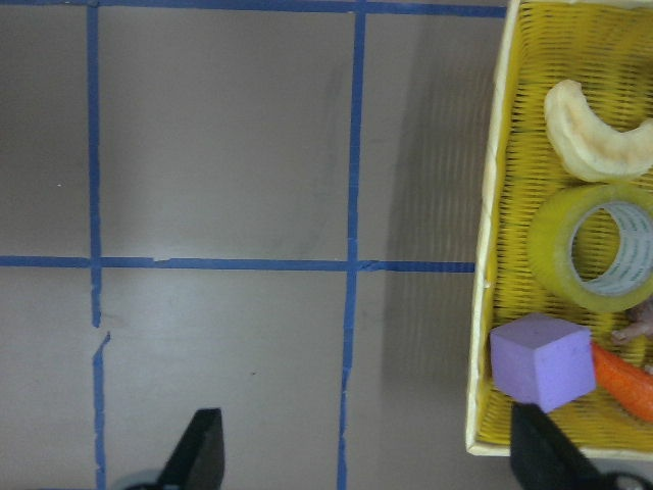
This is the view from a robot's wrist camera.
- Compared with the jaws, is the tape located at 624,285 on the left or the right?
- Right, as far as I can tell.
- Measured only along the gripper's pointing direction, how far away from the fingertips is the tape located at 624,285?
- Approx. 26.3 centimeters.
